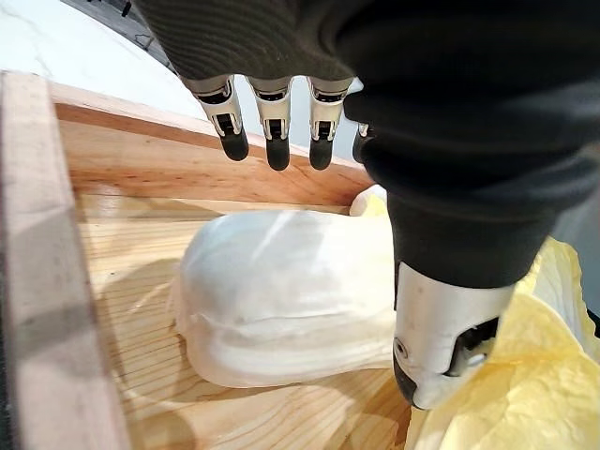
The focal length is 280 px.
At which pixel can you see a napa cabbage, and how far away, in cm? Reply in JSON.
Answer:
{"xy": [281, 290], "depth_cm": 11.3}

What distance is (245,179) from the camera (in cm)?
21.8

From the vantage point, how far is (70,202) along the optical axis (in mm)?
83

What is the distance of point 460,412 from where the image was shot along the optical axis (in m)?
0.15

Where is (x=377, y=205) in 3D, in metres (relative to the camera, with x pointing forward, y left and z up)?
(0.292, -0.072, 0.029)

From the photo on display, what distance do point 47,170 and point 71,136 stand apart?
0.193 feet

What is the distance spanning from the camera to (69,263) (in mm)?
72

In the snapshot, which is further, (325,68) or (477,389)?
(477,389)

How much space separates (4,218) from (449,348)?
11.8 centimetres

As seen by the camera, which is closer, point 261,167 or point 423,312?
point 423,312

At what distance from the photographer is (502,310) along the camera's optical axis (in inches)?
2.82

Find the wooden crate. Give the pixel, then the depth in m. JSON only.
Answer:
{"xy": [187, 159], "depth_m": 0.177}

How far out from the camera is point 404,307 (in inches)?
3.06

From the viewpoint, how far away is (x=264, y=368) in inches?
4.50

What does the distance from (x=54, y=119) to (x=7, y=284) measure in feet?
0.23

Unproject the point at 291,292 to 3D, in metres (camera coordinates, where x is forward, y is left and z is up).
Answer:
(0.115, 0.007, -0.024)

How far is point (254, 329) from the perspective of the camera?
0.11 metres

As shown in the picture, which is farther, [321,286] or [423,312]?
[321,286]

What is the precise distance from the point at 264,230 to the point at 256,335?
0.142 ft
